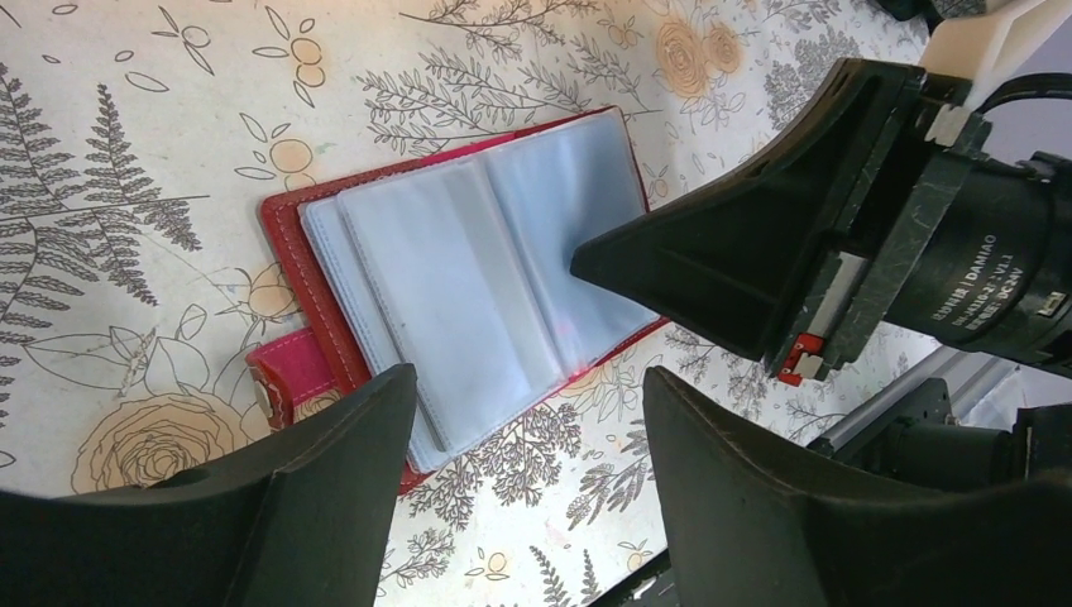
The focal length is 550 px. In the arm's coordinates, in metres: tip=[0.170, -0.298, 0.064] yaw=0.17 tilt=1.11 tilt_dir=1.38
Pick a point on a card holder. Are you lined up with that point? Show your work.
Card holder: pixel (430, 253)
Going straight down, the gripper lands at: (453, 376)
Gap right in the image ≈ -0.009 m
Gap up in the image ≈ 0.042 m
Image right, in the arm's axes = (cos(yaw), sin(yaw)) = (cos(0.17), sin(0.17)) = (0.986, 0.169)
Image up, in the arm's axes = (-sin(yaw), cos(yaw)) = (-0.169, 0.986)
Move = gap right × image right + gap up × image up = -0.009 × (0.986, 0.169) + 0.042 × (-0.169, 0.986) = (-0.016, 0.040) m
Goal = tip + move = (0.170, -0.298) + (-0.016, 0.040) = (0.154, -0.258) m
Length of the move = √((-0.016)² + 0.040²) = 0.043 m
Lined up (within 0.02 m)? 0.043 ≥ 0.02, so no
